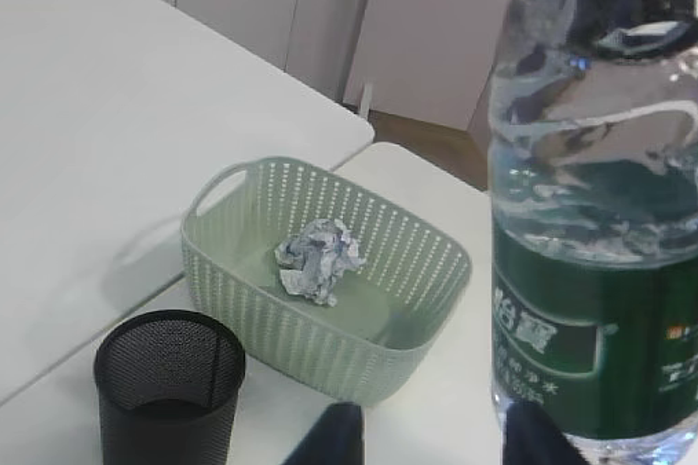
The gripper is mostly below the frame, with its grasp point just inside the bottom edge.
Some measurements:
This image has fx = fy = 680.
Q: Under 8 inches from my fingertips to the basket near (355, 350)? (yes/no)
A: No.
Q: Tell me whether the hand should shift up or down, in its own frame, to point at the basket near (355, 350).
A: Down.
